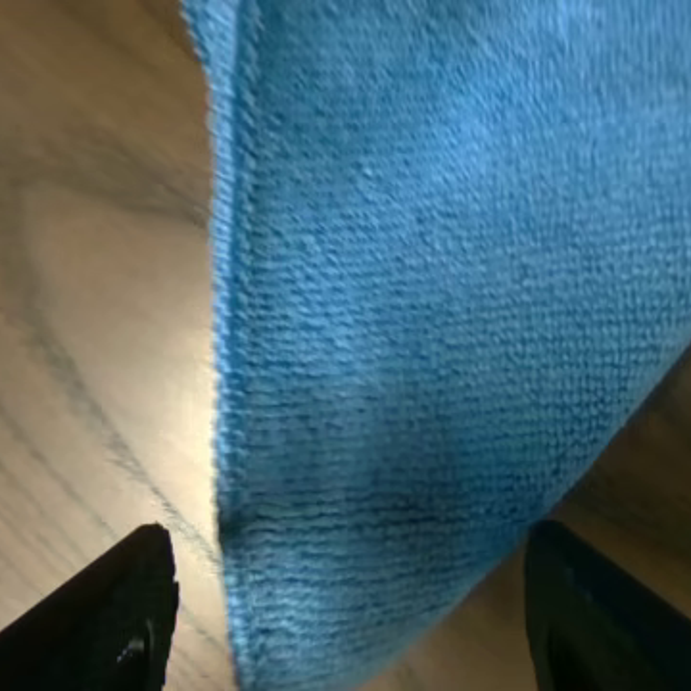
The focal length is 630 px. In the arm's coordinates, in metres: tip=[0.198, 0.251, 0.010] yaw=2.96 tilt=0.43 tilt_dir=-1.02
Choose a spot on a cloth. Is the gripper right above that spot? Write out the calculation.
Cloth: pixel (521, 169)
Going straight down, the gripper lands at: (340, 571)
Offset right in the picture ≈ 0.024 m
Offset up in the picture ≈ 0.060 m
Picture right, in the arm's axes = (cos(yaw), sin(yaw)) = (cos(2.96), sin(2.96)) = (-0.984, 0.181)
Picture up, in the arm's axes = (-sin(yaw), cos(yaw)) = (-0.181, -0.984)
Move = offset right × picture right + offset up × picture up = 0.024 × (-0.984, 0.181) + 0.060 × (-0.181, -0.984) = (-0.034, -0.055) m
Target = tip + move = (0.198, 0.251) + (-0.034, -0.055) = (0.164, 0.196) m
Length of the move = √((-0.034)² + (-0.055)²) = 0.065 m
Lined up (within 0.02 m)? 0.065 ≥ 0.02, so no
